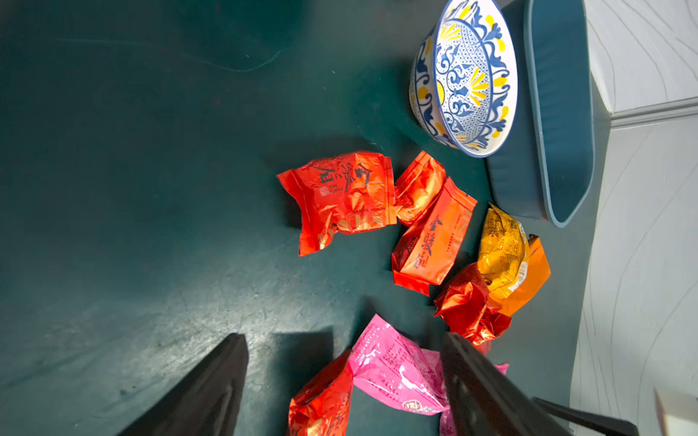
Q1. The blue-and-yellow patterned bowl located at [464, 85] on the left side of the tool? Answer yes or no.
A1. no

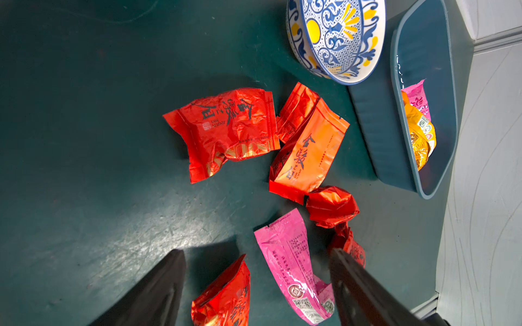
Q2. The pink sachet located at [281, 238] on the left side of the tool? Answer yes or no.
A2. no

